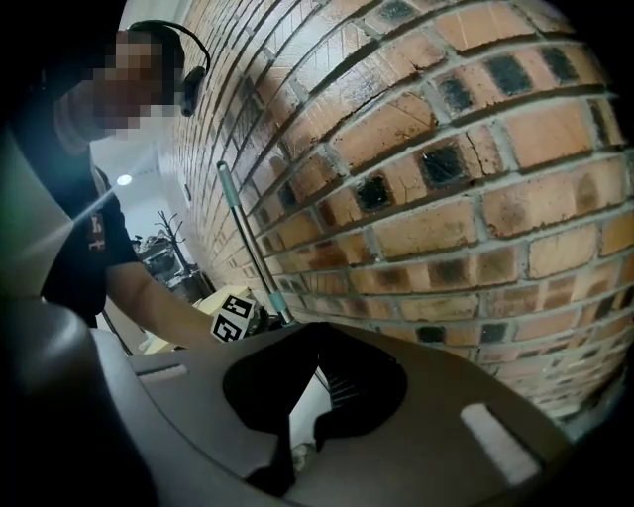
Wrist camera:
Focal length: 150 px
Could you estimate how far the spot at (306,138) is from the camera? 17.6 centimetres
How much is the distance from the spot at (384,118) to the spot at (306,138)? 10.6 centimetres
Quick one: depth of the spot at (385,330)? 25.0 centimetres
